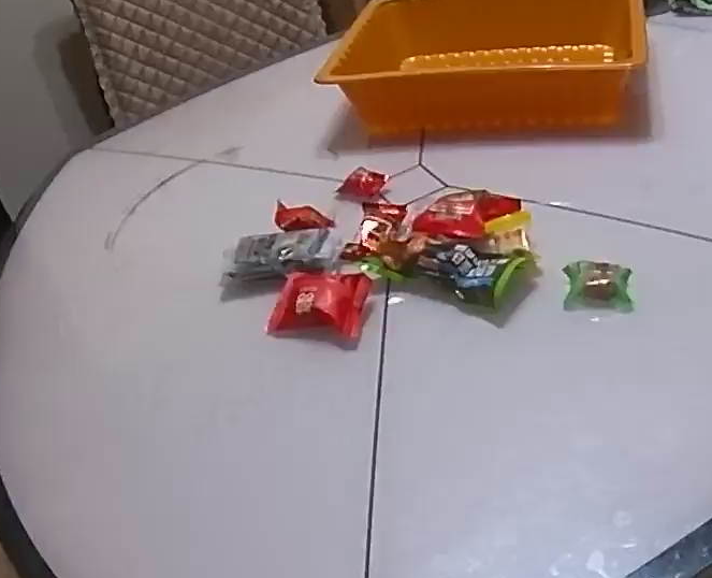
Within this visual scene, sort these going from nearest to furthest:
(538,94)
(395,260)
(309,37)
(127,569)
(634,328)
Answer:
(127,569) < (634,328) < (395,260) < (538,94) < (309,37)

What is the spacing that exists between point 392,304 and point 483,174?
0.520 feet

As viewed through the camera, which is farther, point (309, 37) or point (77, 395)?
point (309, 37)

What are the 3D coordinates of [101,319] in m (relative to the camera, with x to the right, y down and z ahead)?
(-0.198, 0.019, 0.604)

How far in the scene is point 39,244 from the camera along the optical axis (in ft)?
2.414

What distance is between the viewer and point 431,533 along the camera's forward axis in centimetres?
38.6

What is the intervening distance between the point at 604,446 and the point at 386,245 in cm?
21.6

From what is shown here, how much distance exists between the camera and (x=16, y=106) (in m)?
1.598

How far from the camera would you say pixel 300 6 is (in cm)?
146.8

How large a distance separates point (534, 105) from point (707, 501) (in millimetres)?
394

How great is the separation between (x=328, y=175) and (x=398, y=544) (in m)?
0.374

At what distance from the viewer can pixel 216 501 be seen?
438 millimetres

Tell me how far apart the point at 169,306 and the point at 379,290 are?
16.4cm

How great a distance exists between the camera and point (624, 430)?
406mm

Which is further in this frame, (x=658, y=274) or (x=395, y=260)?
(x=395, y=260)

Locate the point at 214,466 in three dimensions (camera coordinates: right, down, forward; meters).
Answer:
(-0.084, 0.101, 0.458)

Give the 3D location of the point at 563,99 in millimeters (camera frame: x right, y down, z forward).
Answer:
(166, -160, 640)

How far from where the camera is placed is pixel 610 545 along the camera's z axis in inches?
14.00

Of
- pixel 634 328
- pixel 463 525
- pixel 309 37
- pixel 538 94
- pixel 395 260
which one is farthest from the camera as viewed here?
pixel 309 37

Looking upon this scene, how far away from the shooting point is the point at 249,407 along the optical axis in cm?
48.8

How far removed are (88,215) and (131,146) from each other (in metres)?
0.125

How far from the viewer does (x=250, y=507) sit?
428 millimetres

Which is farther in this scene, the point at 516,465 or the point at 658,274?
the point at 658,274
